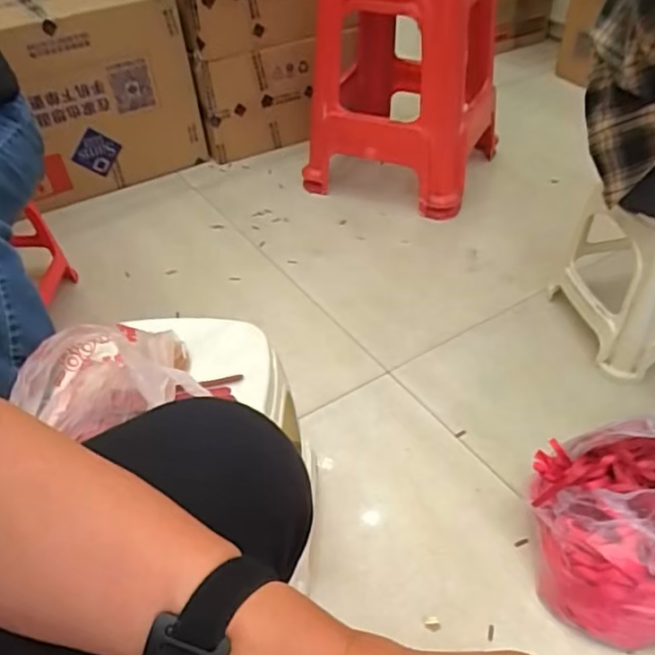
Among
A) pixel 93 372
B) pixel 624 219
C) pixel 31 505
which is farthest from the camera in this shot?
pixel 624 219

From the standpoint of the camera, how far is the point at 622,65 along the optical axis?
776mm

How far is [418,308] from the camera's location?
1.172m

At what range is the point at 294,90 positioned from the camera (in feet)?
5.293

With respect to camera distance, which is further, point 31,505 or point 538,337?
point 538,337

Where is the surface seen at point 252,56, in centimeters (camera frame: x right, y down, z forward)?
(-16.9, -62.0, 151.9)

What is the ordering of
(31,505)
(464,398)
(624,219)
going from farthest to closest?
(464,398)
(624,219)
(31,505)

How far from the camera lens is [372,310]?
1186mm

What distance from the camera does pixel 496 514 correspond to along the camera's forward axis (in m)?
0.836

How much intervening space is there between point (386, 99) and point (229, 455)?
145.4 centimetres

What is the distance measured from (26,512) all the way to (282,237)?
1.160m

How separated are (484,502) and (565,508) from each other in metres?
0.149

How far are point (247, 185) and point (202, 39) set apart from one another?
315mm

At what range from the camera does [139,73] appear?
144.4 cm

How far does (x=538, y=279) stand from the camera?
119.9 centimetres

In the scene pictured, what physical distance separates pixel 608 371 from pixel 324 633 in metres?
0.912

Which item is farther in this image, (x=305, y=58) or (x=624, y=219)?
(x=305, y=58)

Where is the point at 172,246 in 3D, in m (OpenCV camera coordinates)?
(-0.333, -0.168, 1.382)

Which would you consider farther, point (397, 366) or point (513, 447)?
point (397, 366)

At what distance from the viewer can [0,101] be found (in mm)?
892

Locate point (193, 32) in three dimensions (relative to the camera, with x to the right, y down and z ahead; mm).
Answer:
(-290, -643, 1463)

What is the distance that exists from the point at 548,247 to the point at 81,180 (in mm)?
1075

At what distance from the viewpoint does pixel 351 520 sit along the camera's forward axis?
85.2cm
